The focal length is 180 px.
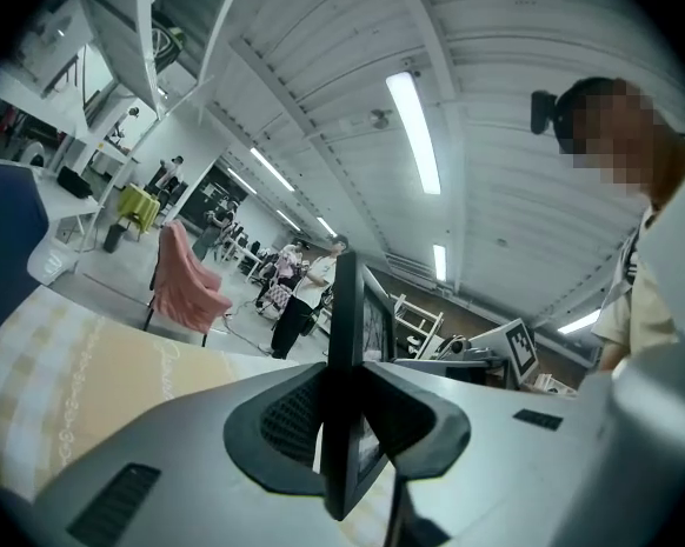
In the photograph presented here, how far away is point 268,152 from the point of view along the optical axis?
3372mm

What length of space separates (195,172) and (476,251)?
6264 millimetres

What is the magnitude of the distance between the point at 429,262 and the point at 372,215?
1.67 m

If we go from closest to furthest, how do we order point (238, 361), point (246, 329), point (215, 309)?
point (238, 361) < point (215, 309) < point (246, 329)

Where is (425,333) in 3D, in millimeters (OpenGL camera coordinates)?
(1826, -1311, -3592)

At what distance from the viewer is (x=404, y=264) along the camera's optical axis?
14.266 feet

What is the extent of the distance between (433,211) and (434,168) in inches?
44.79

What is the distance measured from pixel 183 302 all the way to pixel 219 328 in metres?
1.11

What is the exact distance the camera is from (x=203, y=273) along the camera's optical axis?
4.591 ft

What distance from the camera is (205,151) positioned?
3.29 m

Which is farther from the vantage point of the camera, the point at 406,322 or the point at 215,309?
the point at 406,322

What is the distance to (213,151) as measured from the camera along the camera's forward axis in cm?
343.6

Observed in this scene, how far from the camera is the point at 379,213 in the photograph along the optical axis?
3.41m

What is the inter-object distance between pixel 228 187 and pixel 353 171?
432.9 cm

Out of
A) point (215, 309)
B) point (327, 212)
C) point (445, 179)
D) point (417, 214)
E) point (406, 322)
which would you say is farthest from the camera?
point (327, 212)

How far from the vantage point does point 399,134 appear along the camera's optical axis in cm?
167.0

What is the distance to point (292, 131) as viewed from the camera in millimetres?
2448

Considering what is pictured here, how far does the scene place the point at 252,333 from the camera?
234.8 cm

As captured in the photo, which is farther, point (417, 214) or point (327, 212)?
point (327, 212)

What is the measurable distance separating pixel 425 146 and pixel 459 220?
112.2 cm

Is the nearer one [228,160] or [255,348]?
[255,348]

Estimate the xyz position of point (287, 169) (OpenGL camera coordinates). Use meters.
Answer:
(-1.260, 2.419, -3.728)

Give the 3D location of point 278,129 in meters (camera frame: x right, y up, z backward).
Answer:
(-1.111, 2.536, -2.552)
